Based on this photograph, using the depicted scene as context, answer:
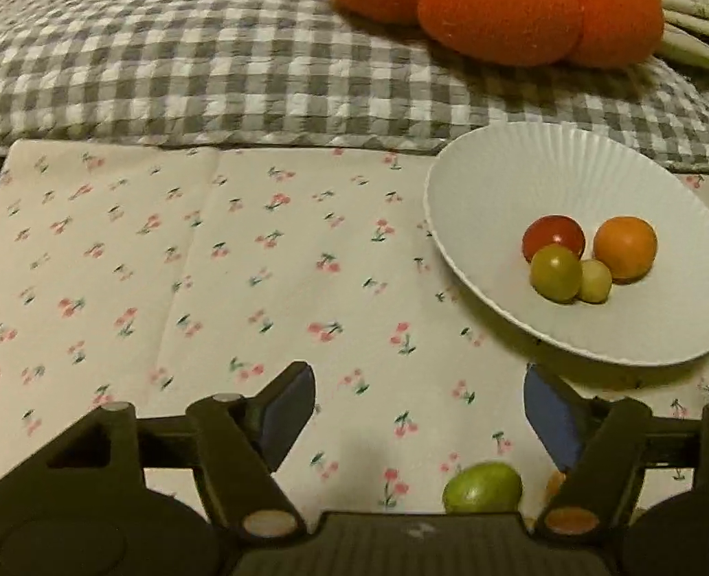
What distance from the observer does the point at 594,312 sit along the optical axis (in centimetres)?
27.0

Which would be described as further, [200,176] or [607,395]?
[200,176]

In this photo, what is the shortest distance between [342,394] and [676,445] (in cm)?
18.2

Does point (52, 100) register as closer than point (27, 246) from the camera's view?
No

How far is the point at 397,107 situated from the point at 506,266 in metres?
0.152

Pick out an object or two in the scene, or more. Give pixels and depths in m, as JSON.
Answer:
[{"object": "red tomato", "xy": [553, 238], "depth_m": 0.281}, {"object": "white ribbed plate", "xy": [565, 163], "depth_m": 0.342}, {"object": "grey checked blanket", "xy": [151, 53], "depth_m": 0.350}, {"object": "orange fruit", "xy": [625, 246], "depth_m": 0.278}, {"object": "green fruit", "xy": [482, 489], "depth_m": 0.193}, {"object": "yellow-green tomato", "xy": [556, 274], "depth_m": 0.260}]

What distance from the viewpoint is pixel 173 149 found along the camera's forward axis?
14.33 inches

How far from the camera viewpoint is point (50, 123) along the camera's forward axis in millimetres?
347

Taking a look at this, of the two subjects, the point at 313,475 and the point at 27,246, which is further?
the point at 27,246

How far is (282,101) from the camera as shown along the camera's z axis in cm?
35.5

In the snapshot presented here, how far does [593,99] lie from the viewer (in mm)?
382

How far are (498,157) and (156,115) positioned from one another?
0.252m

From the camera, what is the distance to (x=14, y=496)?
0.201 ft

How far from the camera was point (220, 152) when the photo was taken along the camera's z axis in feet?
1.183

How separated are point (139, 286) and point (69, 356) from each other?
59 mm

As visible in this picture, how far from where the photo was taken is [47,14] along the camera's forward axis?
1.335 feet

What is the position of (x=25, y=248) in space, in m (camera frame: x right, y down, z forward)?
(-0.223, -0.022, 0.292)

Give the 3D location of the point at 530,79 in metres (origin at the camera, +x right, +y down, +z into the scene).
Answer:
(0.144, -0.174, 0.383)
